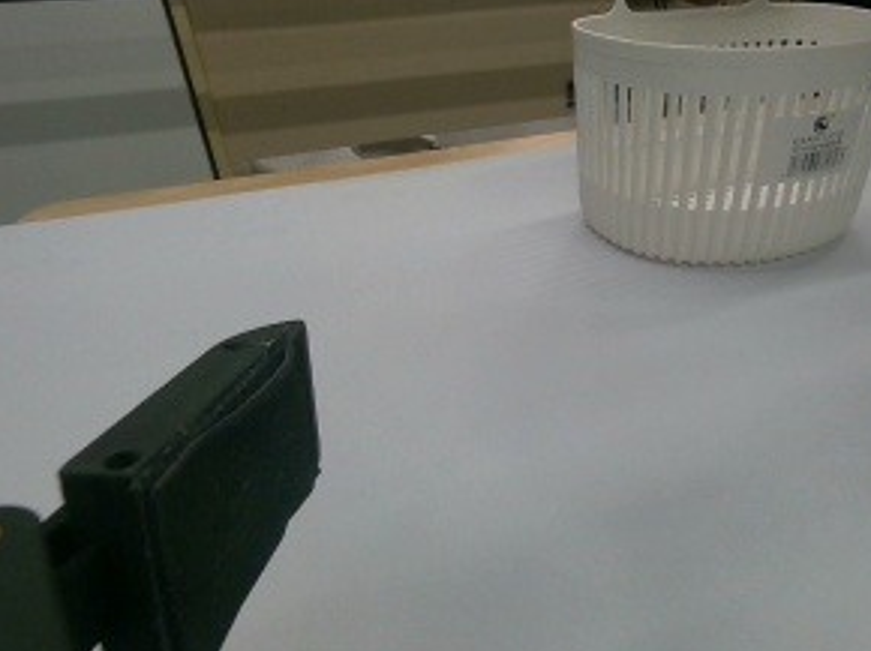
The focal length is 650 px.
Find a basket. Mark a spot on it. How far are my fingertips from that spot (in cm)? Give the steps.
Where the fingertips would meet: at (591, 352), depth ~ 11.4 cm
Basket: at (731, 94), depth ~ 26.5 cm
Forward = object depth - fingertip depth = 26.5 - 11.4 = 15.1 cm
Right of the fingertips ~ 7.0 cm
Down from the fingertips ~ -9.5 cm
Total distance = sqrt(forward**2 + right**2 + down**2) = sqrt(15.1**2 + 7.0**2 + (-9.5)**2) = 19.2 cm
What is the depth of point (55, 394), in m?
0.241
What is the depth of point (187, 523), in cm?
6.3
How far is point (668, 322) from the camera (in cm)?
27.5
